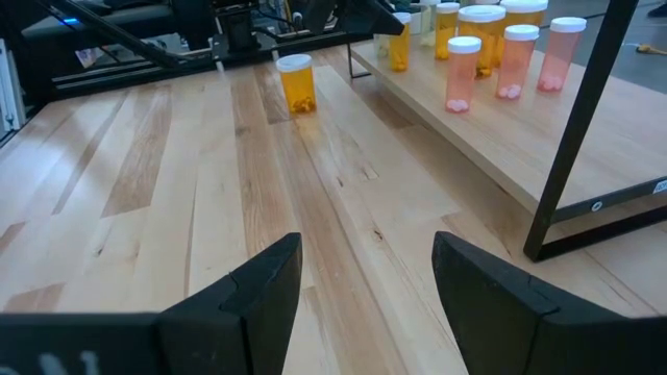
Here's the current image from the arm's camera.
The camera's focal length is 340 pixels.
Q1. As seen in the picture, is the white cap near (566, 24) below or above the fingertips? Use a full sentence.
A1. The white cap near (566, 24) appears above the fingertips in the picture.

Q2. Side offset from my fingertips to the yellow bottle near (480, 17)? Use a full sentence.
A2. To line the gripper up with the yellow bottle near (480, 17), it needs to move 12.7 cm to the right.

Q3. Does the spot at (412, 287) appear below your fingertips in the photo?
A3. Yes.

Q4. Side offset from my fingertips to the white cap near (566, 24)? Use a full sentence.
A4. To line the gripper up with the white cap near (566, 24), it needs to move 18.9 cm to the right.

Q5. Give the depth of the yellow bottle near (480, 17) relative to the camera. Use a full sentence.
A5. The estimated depth of the yellow bottle near (480, 17) from the camera is 32.6 cm.

